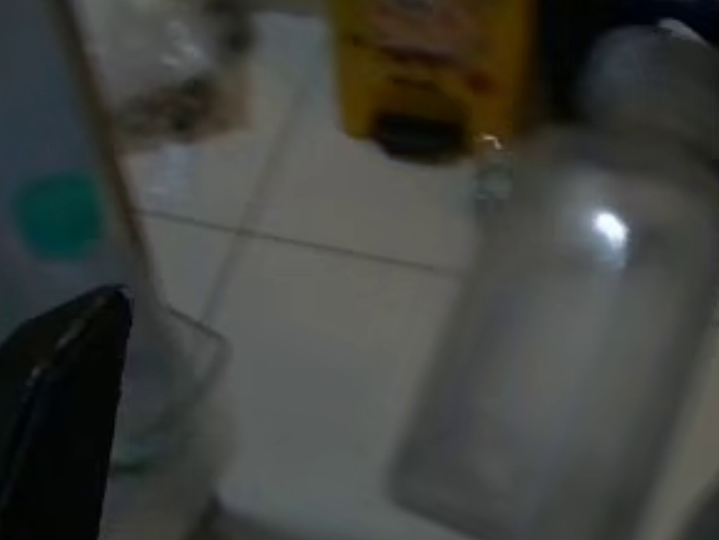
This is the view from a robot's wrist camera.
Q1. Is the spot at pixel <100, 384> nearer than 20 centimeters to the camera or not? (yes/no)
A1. yes

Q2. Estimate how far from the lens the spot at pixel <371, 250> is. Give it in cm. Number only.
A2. 94.3

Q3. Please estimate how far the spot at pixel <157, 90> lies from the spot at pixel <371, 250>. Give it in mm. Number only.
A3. 294

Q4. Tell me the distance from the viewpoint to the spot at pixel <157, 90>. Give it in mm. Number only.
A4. 1034

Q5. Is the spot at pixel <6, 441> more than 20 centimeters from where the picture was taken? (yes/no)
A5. no

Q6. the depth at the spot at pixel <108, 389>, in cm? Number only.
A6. 10.0

